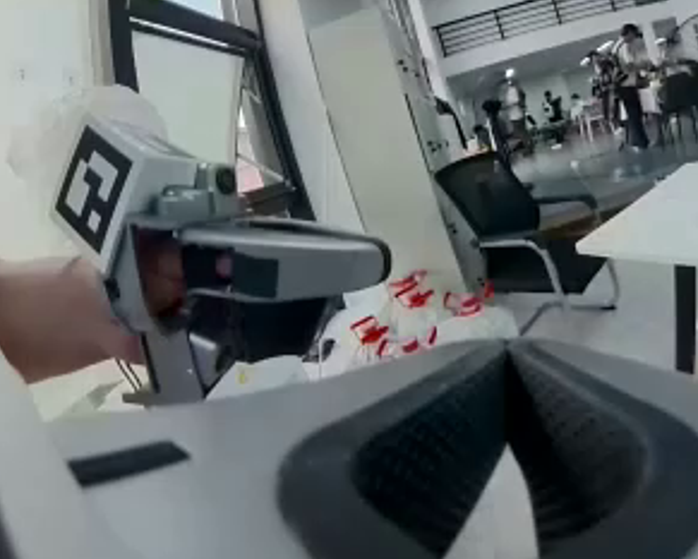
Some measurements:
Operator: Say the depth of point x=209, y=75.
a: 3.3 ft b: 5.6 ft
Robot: b: 5.6 ft
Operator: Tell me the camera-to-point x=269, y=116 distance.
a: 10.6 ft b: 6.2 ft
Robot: b: 6.2 ft
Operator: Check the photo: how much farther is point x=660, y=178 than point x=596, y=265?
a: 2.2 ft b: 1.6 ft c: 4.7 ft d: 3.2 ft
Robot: d: 3.2 ft
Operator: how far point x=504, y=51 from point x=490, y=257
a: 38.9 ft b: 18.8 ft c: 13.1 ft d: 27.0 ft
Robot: c: 13.1 ft
